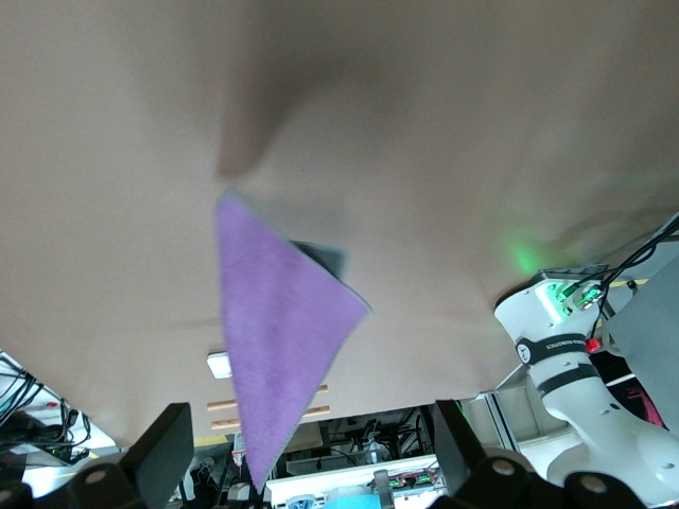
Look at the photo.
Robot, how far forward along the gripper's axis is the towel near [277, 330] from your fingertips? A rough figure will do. around 9 inches
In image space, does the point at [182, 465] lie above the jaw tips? no
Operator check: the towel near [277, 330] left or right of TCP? left
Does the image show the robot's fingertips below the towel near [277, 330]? yes
